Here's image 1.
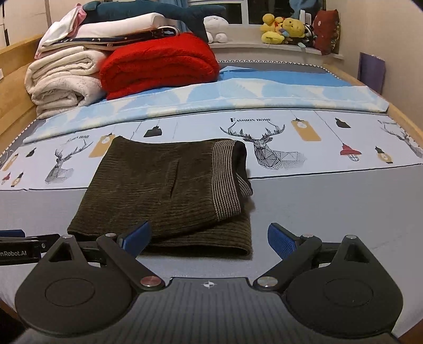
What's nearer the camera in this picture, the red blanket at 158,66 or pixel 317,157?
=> pixel 317,157
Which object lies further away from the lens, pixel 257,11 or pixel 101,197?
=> pixel 257,11
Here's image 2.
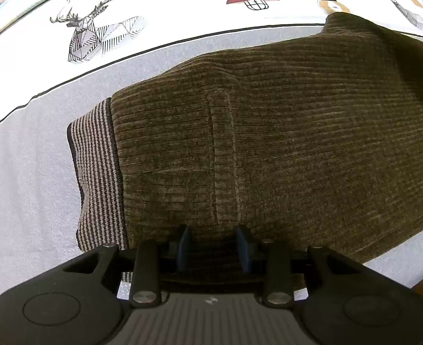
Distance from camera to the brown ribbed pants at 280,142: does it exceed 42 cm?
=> no
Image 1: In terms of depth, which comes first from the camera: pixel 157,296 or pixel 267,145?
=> pixel 157,296
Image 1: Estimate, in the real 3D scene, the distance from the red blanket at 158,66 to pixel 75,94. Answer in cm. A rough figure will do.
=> 48
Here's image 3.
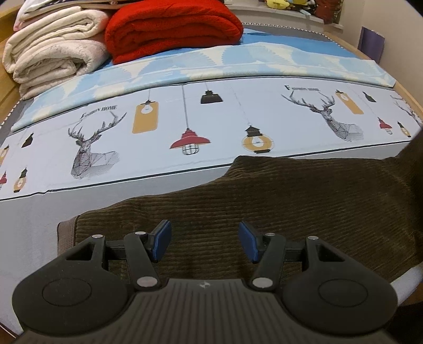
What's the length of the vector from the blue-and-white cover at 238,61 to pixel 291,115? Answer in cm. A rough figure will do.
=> 33
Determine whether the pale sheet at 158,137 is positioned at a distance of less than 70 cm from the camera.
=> yes
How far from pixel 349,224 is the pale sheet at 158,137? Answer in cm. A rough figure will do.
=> 41
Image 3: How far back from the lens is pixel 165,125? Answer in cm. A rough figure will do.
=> 43
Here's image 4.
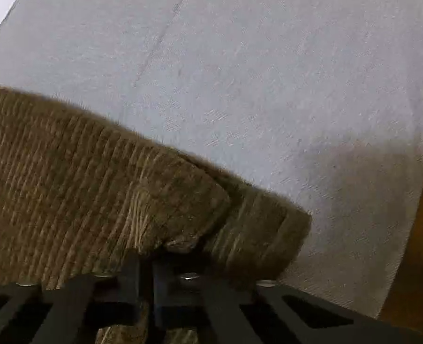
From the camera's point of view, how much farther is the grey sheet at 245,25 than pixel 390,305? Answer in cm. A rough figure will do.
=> 6
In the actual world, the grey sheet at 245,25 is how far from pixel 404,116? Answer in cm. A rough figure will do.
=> 11
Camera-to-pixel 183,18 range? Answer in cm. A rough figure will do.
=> 23
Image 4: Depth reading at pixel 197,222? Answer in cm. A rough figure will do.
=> 15
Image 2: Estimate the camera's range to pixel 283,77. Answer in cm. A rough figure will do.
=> 19
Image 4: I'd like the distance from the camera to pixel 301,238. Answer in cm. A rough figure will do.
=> 16
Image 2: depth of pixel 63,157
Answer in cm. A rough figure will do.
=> 21
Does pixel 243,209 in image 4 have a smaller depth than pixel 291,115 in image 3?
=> yes
